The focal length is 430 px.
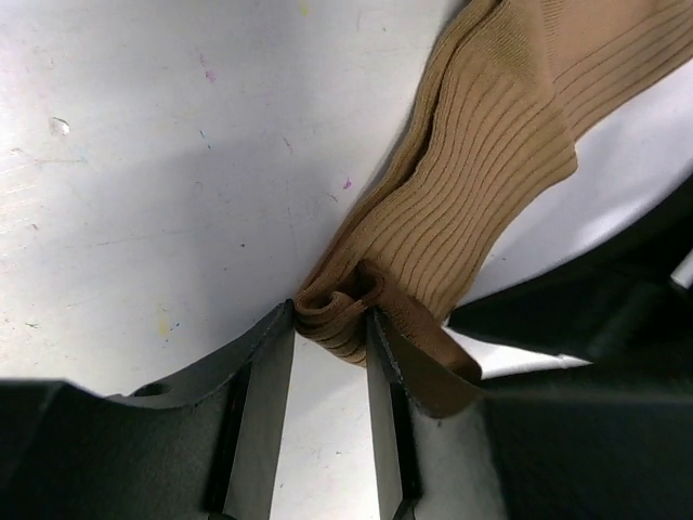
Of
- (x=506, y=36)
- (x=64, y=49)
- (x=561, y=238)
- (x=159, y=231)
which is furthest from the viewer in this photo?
(x=561, y=238)

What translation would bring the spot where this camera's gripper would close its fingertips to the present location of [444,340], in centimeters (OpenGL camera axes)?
(4.4, -1.2, -1.3)

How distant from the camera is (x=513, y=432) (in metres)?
0.032

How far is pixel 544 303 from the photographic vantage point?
178mm

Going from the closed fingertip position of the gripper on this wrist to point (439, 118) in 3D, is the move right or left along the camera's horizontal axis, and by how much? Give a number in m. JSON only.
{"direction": "right", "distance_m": 0.038}

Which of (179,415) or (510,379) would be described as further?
(510,379)

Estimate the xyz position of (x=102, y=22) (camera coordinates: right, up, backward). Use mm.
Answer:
(-54, 53, -93)

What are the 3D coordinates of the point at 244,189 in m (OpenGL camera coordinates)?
(-0.030, 0.022, -0.125)

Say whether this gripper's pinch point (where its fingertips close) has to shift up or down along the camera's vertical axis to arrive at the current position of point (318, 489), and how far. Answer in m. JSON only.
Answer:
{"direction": "down", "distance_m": 0.092}

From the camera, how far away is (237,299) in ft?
0.457

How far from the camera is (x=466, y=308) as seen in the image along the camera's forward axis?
0.188 m

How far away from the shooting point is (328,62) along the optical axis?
123 mm

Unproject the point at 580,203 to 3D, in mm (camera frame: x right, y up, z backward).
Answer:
(127, 32, -226)

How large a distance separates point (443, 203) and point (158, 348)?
110 mm

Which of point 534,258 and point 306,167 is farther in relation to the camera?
point 534,258

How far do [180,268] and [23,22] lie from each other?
66 mm

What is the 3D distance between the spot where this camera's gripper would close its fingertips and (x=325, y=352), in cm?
2.8

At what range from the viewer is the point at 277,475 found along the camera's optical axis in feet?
0.606

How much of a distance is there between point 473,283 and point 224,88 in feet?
0.468

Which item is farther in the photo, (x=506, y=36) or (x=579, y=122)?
(x=579, y=122)

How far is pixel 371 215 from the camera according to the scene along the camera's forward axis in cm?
14.7

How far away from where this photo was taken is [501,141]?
160 mm

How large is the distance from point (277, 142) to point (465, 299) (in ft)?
0.401

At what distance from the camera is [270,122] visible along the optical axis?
0.122m

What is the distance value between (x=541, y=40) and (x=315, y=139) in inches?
3.50

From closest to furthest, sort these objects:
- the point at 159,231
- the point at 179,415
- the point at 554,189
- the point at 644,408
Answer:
the point at 644,408, the point at 179,415, the point at 159,231, the point at 554,189

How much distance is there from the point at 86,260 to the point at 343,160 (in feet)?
0.264
